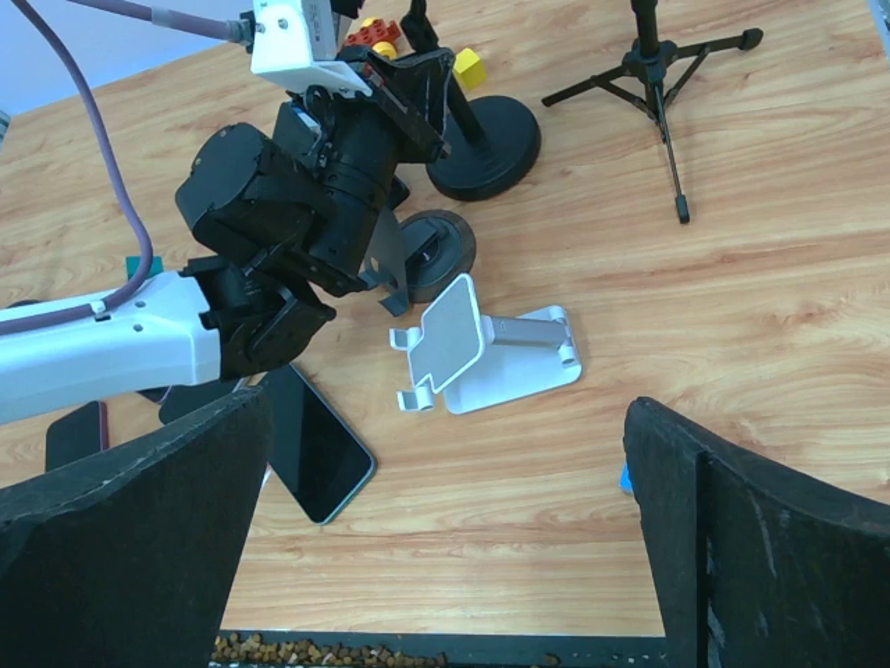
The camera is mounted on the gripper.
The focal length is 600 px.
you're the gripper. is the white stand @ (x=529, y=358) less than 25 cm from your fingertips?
No.
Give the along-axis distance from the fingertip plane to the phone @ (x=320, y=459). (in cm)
15.1 cm.
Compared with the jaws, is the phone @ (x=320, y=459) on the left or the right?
Left.
